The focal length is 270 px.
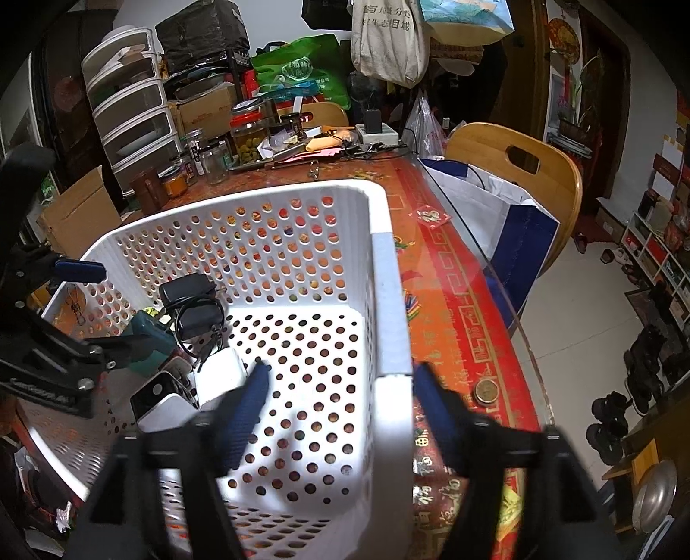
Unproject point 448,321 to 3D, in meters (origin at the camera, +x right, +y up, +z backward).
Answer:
(0.100, -0.024, -0.236)

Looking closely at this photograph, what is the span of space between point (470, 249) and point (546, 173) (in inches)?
12.59

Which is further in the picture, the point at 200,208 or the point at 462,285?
the point at 462,285

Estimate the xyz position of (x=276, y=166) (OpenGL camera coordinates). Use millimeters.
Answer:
(-159, 314, -578)

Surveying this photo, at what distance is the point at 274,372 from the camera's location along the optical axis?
0.205 m

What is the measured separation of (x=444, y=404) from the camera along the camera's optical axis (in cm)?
8.5

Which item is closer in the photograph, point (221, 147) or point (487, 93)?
point (221, 147)

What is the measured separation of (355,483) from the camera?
0.465ft

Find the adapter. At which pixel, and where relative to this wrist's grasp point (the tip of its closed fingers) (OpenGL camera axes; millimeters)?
(190, 302), offset (-131, 31, -72)

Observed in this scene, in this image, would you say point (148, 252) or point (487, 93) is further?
point (487, 93)

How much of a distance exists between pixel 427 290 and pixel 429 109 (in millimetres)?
738

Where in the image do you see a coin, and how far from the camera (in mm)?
[485, 392], 179 mm

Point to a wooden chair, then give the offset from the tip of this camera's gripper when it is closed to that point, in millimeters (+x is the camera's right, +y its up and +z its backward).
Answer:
[518,172], offset (400, 317, -329)

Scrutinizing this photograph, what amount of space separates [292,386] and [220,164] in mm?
611

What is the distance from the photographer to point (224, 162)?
57.5 centimetres

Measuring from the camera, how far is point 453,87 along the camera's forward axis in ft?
2.233

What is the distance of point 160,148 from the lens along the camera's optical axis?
54.5 centimetres

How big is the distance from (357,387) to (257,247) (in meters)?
0.139

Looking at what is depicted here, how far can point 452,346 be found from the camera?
0.217m

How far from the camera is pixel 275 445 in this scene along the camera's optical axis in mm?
163
